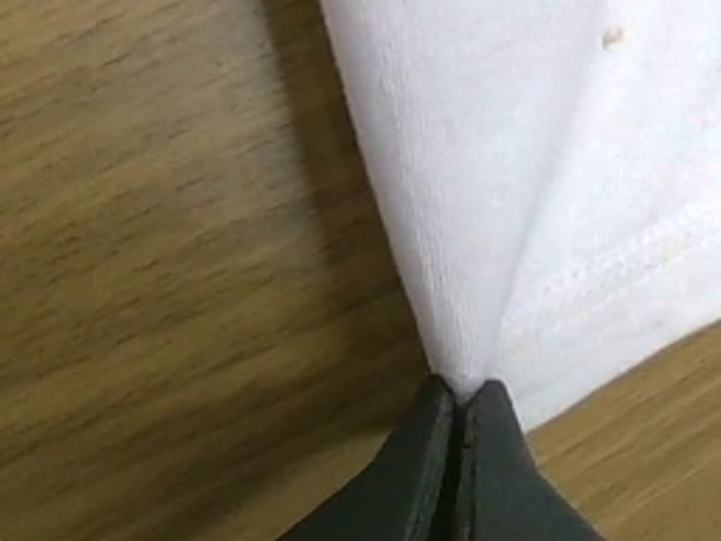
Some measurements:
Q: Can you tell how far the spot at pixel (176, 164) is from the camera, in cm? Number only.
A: 13.8
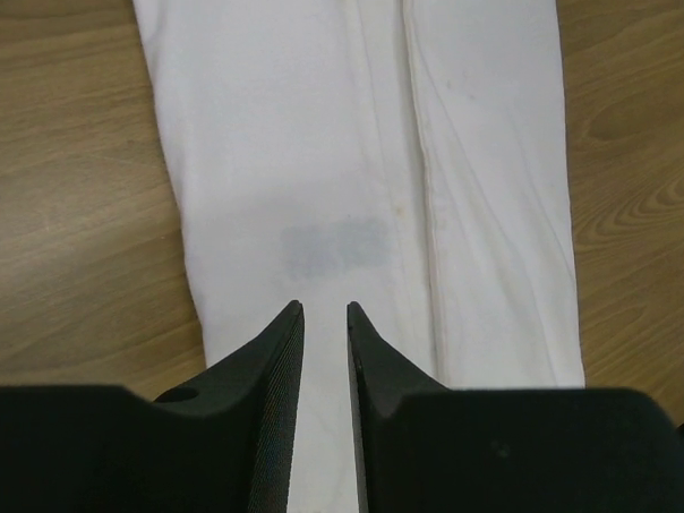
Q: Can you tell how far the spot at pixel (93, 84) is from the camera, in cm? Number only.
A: 20.5
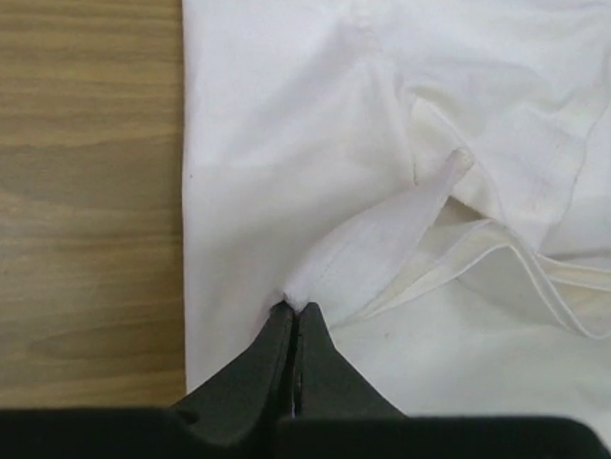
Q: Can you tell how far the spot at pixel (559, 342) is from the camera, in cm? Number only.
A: 27.0
